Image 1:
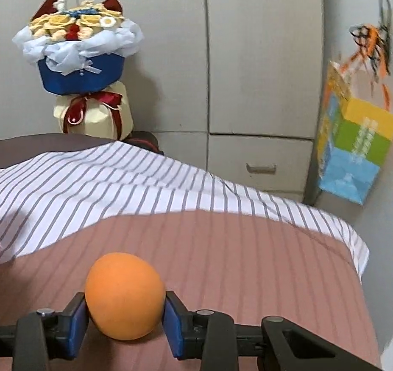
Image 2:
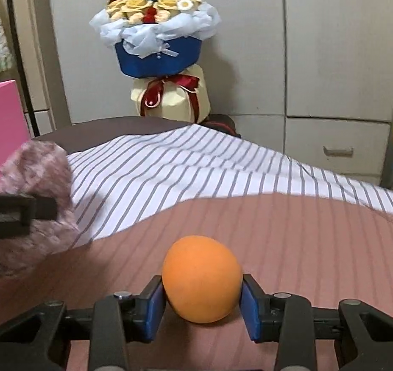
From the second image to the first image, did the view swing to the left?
No.

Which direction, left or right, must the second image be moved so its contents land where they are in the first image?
Left.

